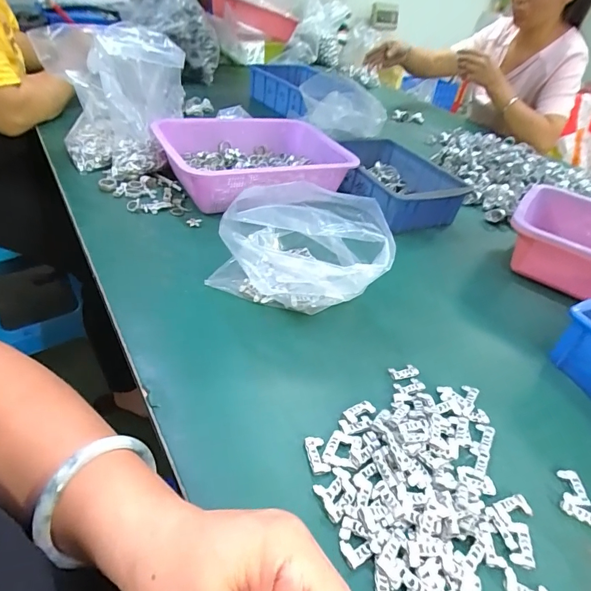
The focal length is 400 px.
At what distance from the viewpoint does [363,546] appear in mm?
278

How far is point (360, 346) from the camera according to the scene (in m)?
0.440

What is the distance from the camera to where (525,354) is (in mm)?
471

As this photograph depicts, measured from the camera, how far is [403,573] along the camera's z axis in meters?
0.266

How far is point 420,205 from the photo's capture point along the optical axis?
2.106ft

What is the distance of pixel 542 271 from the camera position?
585 mm

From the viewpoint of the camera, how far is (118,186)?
612 millimetres

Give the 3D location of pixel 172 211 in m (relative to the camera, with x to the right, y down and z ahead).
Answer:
(-0.182, -0.125, 0.591)

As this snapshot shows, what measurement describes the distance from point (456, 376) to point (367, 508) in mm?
191

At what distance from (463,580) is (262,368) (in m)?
0.237

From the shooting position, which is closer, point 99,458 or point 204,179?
point 99,458

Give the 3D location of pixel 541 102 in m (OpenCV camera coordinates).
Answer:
(0.669, -0.526, 1.085)

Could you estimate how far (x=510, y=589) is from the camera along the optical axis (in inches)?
10.77

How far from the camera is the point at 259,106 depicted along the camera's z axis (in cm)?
112.6

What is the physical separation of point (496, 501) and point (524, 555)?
3.8 centimetres

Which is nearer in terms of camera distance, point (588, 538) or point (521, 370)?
point (588, 538)

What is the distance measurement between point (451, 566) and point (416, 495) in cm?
4.9

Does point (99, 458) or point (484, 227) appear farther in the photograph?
point (484, 227)

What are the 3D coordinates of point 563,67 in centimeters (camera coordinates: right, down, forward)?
(71.1, -60.4, 105.7)

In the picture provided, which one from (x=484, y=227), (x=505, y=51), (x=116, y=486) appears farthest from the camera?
(x=505, y=51)

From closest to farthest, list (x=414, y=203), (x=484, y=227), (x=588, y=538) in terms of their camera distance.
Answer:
(x=588, y=538), (x=414, y=203), (x=484, y=227)

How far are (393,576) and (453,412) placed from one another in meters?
0.160

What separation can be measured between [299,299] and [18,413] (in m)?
0.275
